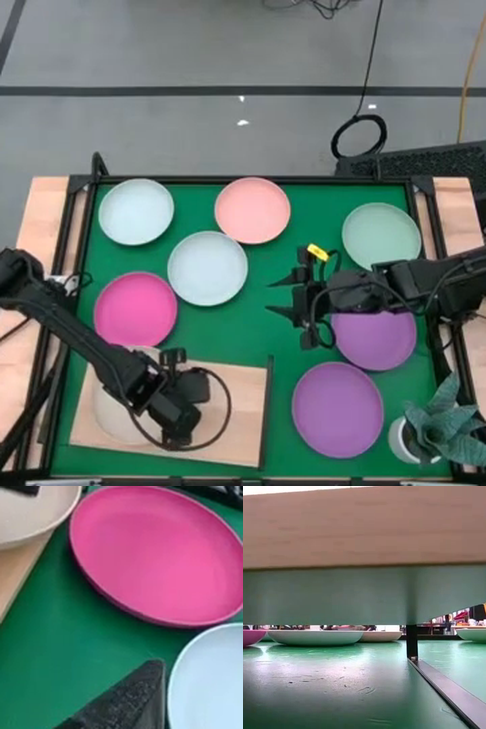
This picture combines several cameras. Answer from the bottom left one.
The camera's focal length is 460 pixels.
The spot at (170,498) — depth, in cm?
51.9 centimetres
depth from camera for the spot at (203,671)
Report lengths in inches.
15.1 inches
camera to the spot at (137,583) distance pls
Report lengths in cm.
43.8 centimetres
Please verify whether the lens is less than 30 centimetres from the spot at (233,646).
No
